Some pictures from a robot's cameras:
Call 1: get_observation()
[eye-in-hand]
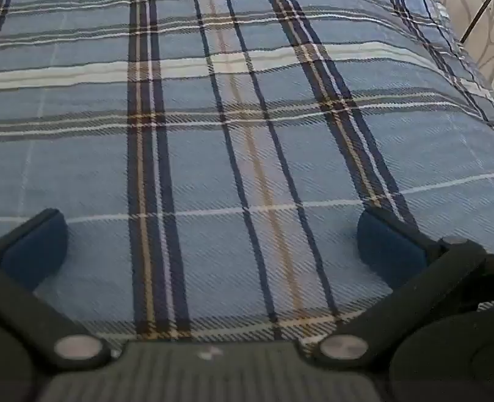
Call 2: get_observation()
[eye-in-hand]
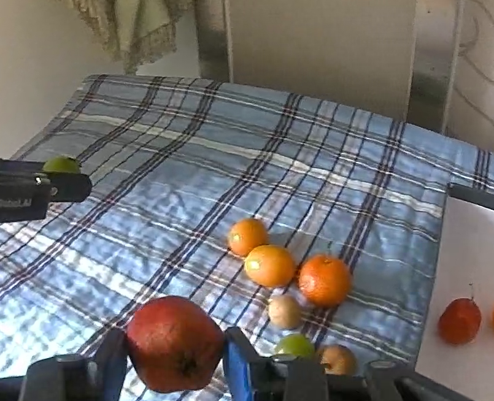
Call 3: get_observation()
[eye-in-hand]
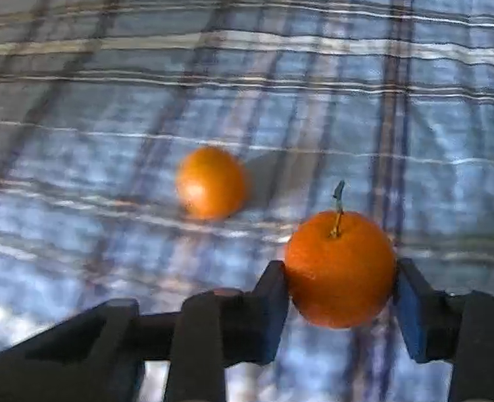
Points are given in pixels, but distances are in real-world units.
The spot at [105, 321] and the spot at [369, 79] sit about 8.8 inches from each other.
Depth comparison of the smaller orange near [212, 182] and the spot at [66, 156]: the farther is the spot at [66, 156].
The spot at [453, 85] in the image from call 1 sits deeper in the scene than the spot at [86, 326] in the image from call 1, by 4.4 inches.
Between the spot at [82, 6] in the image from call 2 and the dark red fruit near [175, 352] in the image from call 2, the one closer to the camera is the dark red fruit near [175, 352] in the image from call 2.
